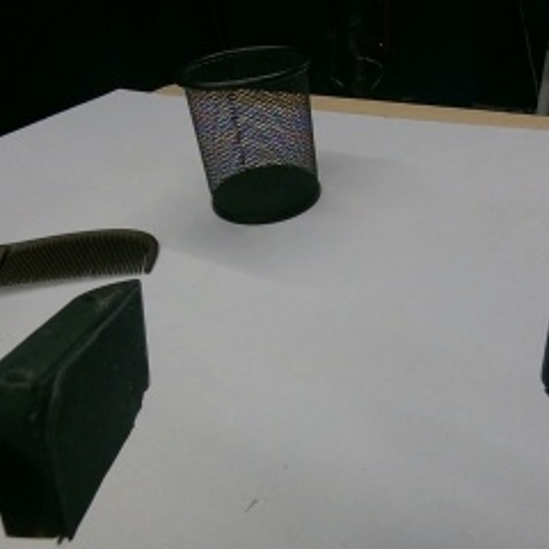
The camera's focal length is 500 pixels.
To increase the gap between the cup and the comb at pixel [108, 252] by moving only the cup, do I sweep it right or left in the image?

right

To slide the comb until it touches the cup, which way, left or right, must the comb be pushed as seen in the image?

right

